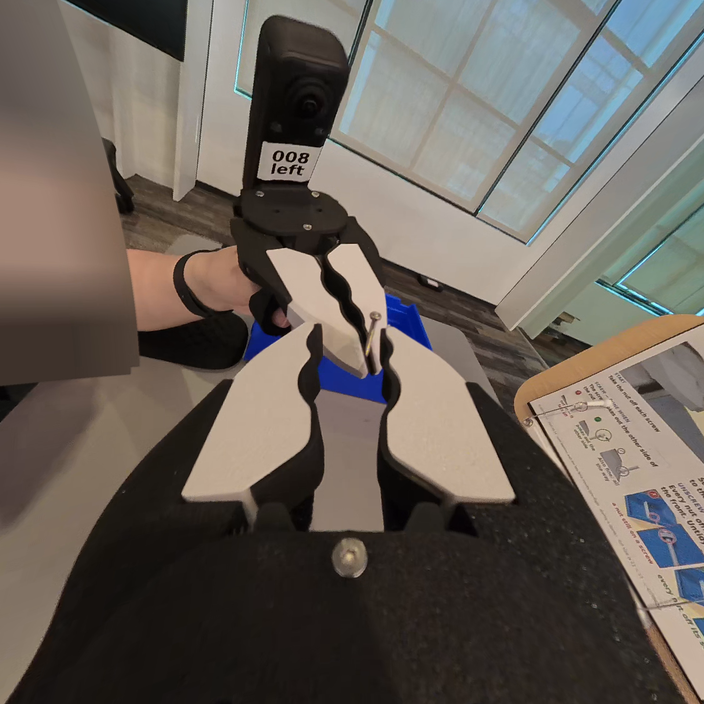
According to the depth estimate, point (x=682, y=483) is 28.9 centimeters from the camera.
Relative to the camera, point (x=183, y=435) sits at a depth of 7.3 centimeters.
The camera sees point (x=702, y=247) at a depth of 334.1 centimeters.
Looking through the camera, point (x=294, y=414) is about 8.0 centimeters away.
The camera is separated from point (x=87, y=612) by 4.5 centimeters.
